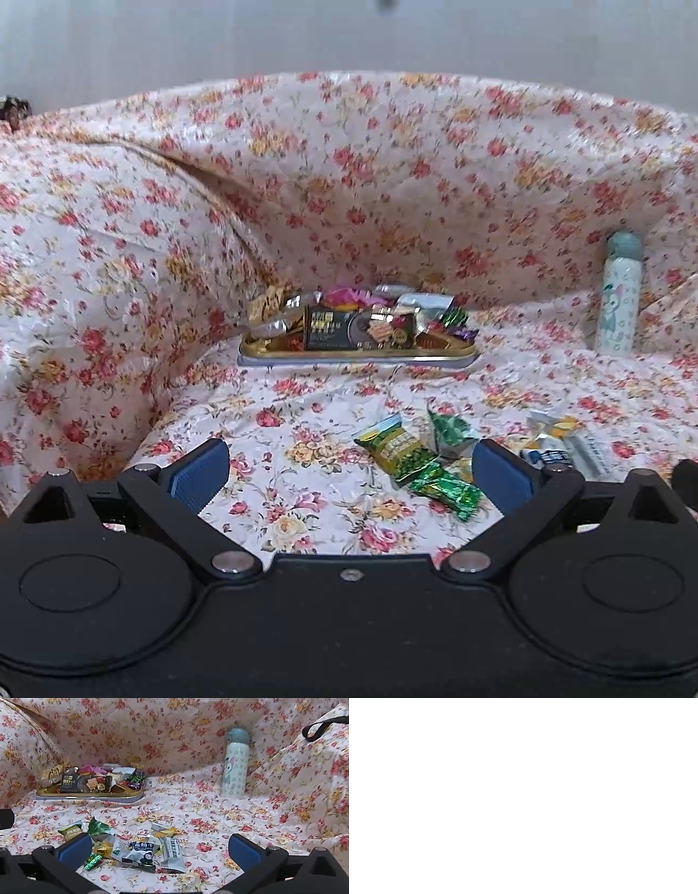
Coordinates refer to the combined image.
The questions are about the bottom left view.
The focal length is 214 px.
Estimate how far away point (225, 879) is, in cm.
28.9
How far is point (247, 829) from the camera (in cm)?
41.4
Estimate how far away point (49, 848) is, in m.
0.086
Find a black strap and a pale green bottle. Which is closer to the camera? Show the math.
Black strap: at (318, 733), depth ≈ 39.2 cm
Pale green bottle: at (235, 764), depth ≈ 54.0 cm
Comparison: 39.2 < 54.0
Answer: black strap
